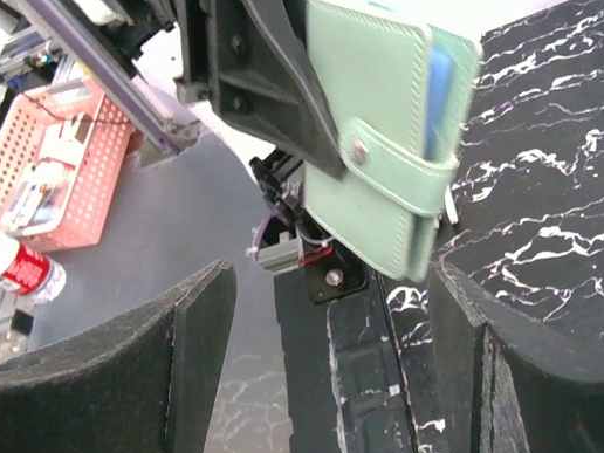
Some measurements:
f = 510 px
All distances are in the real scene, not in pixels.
Operator: Based on this photo, what's the distance between point x=459, y=19 and point x=294, y=57? A rough figure will do. Tell me briefly.
Robot: My estimate is 25 inches.
Operator: Give me the direct distance from point x=172, y=369 to point x=81, y=306. A rough figure will do. Tell me briefly.
Robot: 28 inches or so.
Operator: Range to point x=294, y=57? A rough figure will do. Tell me briefly.
Robot: Its depth is about 8 inches.
Operator: Distance of point x=81, y=306 from the lens? A rough figure will do. Tell me briefly.
Robot: That's 29 inches.
Operator: Checking: how far is point x=172, y=369 from my camera right now? A rough figure will do. Tell me briefly.
Robot: I'd estimate 4 inches.
Operator: is point x=459, y=19 further away than 53 inches from cam
(Y/N)
Robot: N.
Operator: Check which of point x=330, y=340 and point x=397, y=278 is farther from the camera. Tell me briefly.
Robot: Point x=330, y=340 is more distant.
Operator: At what distance from the camera does point x=512, y=286 appear? A rough figure will do. Tell me briefly.
Robot: Close to 19 inches.
